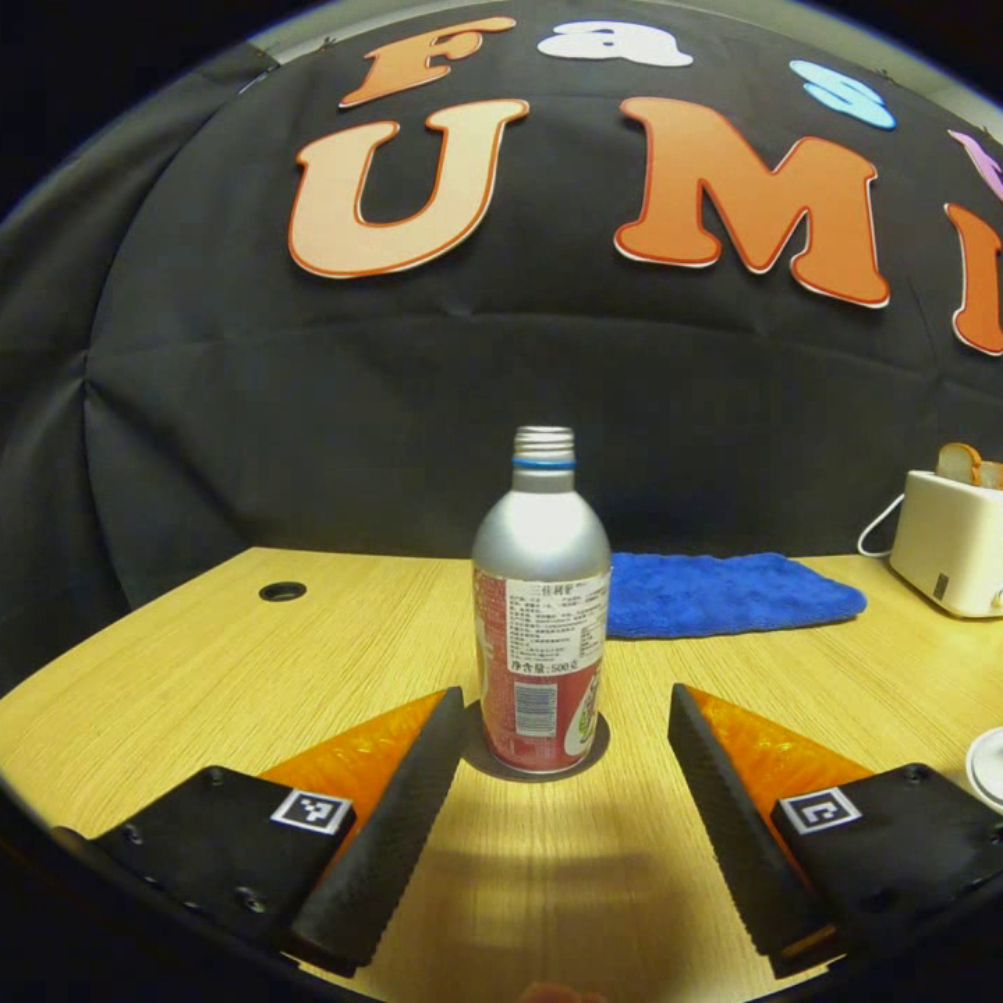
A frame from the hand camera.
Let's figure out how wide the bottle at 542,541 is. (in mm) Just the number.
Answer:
61
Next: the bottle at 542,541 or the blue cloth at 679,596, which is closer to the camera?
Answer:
bottle
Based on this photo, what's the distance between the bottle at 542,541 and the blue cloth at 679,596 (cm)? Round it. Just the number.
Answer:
30
